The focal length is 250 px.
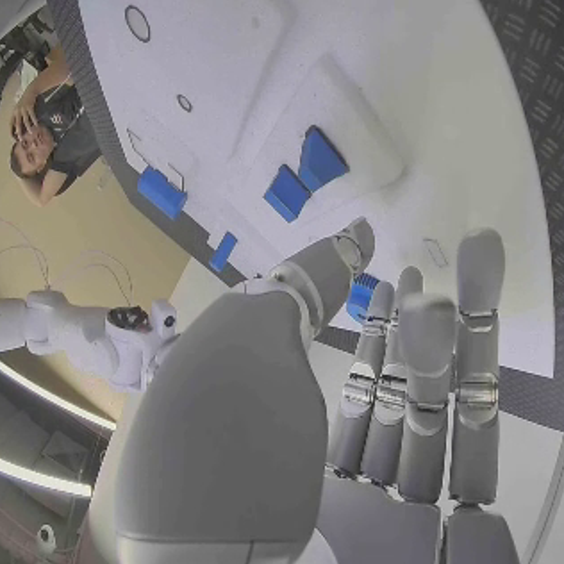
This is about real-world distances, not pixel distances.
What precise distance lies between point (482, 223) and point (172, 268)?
235.7 centimetres

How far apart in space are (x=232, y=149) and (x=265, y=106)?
4.6 cm

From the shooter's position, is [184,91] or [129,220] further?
[129,220]

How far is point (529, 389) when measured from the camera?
0.147 metres

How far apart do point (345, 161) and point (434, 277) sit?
3.32 inches

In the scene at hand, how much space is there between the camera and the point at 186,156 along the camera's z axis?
207 mm

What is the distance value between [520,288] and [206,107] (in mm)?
203

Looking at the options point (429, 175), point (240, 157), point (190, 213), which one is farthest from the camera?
point (190, 213)

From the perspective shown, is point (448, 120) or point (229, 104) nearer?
point (448, 120)

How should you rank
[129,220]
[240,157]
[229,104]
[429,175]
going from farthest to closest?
[129,220]
[240,157]
[229,104]
[429,175]

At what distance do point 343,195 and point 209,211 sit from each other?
0.709 ft

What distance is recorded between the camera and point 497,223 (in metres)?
0.084

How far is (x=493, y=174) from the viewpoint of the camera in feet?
0.235

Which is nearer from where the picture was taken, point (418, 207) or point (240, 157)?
point (418, 207)

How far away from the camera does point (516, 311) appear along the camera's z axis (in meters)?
0.104

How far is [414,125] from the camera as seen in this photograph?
82 millimetres

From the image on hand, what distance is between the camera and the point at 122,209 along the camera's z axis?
200.5cm

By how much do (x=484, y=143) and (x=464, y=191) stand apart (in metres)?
0.023

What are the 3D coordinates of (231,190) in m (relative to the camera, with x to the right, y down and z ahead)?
(-0.047, -0.068, 0.221)

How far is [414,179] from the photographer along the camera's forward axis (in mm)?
101

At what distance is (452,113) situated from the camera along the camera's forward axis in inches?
2.68

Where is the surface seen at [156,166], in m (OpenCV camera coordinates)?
(-0.141, -0.107, 0.251)

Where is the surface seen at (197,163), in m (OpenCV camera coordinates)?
(-0.079, -0.089, 0.215)
